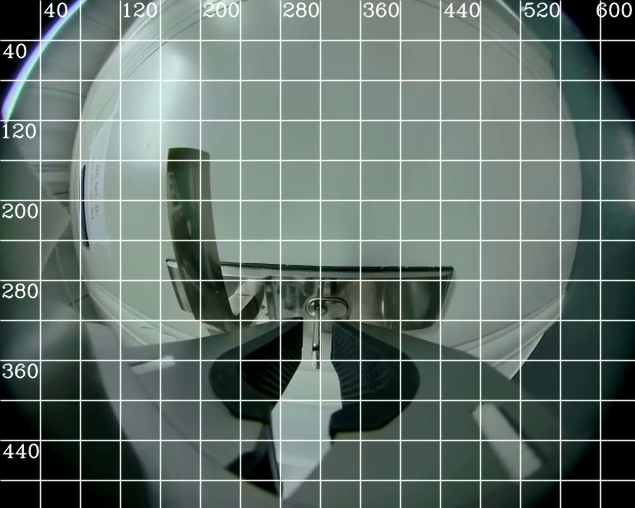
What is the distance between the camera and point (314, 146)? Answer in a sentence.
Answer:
It's roughly 8.5 cm from the lens.
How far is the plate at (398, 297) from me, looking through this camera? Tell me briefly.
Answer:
12.2 cm, roughly.
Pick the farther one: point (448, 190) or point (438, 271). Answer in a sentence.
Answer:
Point (438, 271) is the farther one.
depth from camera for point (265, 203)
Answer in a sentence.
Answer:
I'd estimate 10.1 cm.
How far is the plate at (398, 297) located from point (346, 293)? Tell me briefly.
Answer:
About 4.8 cm.
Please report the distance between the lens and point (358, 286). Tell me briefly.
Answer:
Maybe 12.5 cm.
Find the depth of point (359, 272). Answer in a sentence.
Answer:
Its depth is about 12.5 cm.
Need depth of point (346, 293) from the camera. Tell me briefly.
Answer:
12.4 cm from the camera.
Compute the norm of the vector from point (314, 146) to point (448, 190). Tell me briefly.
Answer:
Around 10.6 cm, point to point.
